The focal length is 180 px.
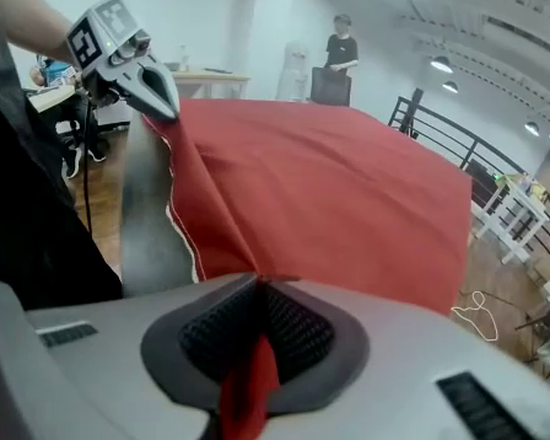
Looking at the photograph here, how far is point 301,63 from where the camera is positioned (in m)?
2.167

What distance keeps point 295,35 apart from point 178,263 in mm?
3364

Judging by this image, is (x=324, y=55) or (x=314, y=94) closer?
(x=314, y=94)

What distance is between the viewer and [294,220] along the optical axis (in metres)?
0.257

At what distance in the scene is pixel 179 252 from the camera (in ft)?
0.643

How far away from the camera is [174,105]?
219mm

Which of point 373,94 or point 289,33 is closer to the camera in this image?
point 289,33

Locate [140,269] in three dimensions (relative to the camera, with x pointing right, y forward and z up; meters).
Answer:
(-0.141, 0.172, -0.059)

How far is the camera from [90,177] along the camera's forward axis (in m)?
1.141

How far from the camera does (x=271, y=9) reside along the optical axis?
4.490 feet

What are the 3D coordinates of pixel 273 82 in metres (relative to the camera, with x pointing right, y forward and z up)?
(0.006, 2.323, 2.057)

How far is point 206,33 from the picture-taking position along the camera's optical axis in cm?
140.9

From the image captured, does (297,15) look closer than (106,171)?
No

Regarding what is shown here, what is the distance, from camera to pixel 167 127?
0.236m

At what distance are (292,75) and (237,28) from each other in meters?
1.079

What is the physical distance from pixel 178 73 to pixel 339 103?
164.4 cm

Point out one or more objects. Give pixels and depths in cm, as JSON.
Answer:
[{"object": "counter", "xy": [145, 223], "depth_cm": 20.9}]

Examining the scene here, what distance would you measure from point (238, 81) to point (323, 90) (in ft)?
2.994
